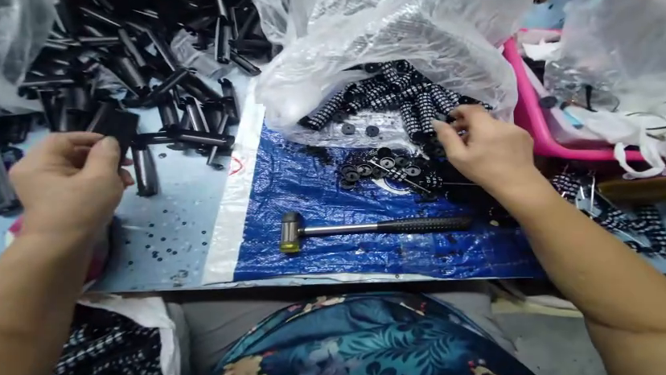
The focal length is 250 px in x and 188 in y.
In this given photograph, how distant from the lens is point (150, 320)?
1.125 feet

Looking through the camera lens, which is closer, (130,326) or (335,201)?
(335,201)

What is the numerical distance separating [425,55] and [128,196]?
420 mm

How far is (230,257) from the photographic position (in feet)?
1.12

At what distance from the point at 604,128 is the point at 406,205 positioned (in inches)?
11.14

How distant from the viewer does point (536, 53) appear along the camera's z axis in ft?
1.12

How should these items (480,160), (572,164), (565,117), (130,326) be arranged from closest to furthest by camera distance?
(480,160)
(565,117)
(572,164)
(130,326)

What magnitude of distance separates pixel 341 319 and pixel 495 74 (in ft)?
1.26

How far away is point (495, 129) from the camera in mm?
233

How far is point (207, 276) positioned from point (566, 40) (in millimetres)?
682

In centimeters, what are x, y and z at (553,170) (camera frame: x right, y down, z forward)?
(34.0, -3.4, 34.9)

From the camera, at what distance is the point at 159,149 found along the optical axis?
38.7cm

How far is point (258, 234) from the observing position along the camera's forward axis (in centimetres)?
34.8

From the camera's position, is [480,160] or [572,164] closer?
[480,160]

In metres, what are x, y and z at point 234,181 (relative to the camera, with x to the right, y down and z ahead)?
(-0.130, -0.014, 0.354)

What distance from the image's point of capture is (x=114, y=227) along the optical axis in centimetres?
36.3

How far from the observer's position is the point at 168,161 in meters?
0.39

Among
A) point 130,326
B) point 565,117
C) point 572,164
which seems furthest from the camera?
point 130,326

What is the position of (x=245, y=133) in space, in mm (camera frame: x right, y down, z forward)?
(-129, -109, 379)

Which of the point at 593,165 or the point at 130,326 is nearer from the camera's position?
the point at 593,165

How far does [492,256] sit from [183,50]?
640 millimetres

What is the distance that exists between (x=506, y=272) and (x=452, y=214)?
11.8 cm

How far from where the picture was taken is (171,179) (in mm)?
377
